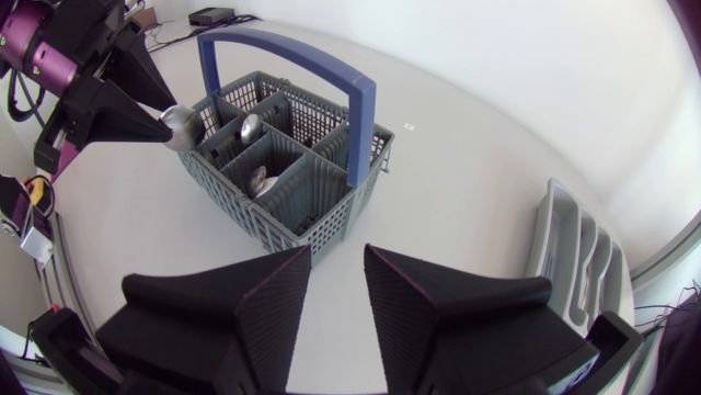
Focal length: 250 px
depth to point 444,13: 0.473 m
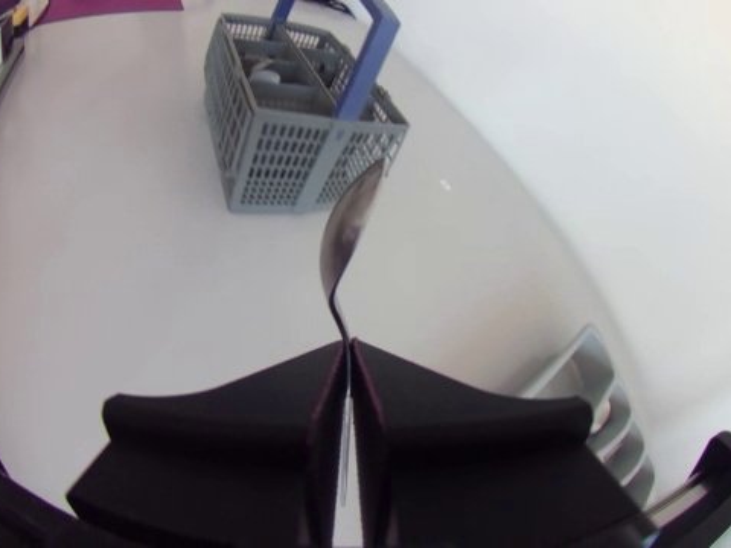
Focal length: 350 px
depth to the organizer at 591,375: 0.389 m
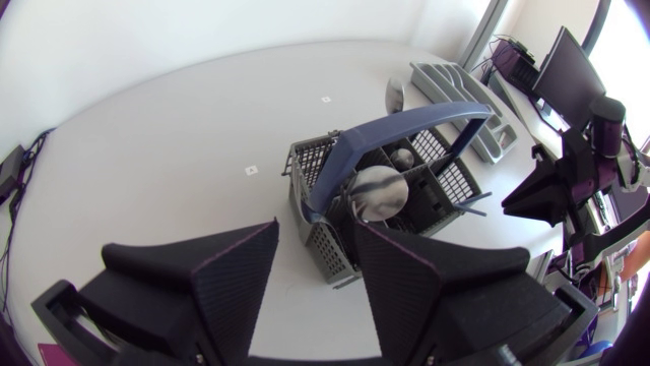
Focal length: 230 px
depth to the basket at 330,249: 0.218 m
